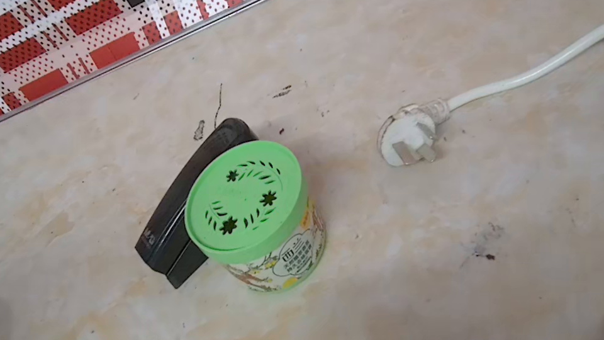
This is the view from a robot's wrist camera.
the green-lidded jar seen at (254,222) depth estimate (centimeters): 21
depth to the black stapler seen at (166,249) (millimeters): 255
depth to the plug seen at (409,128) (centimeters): 24
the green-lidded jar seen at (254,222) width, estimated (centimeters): 6
